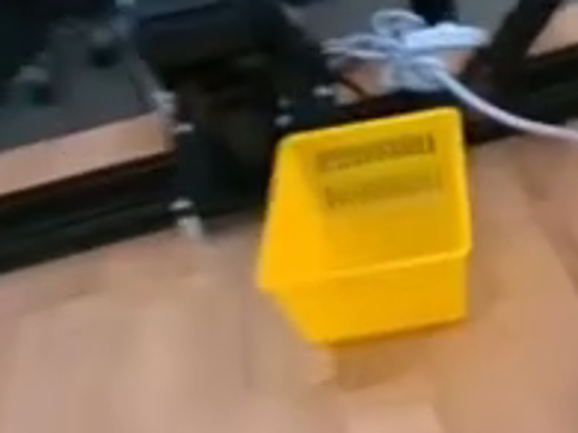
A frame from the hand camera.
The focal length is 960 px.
**Question:** Need depth of point (x=395, y=345) from the camera. Use mm. Leave out the unit.
**Answer:** 532

**Question:** Need depth of point (x=546, y=134) from the camera. Use mm. Leave out the unit.
**Answer:** 637

**Question:** Need depth of point (x=366, y=238) from the camera. Use mm. Leave out the unit.
**Answer:** 615

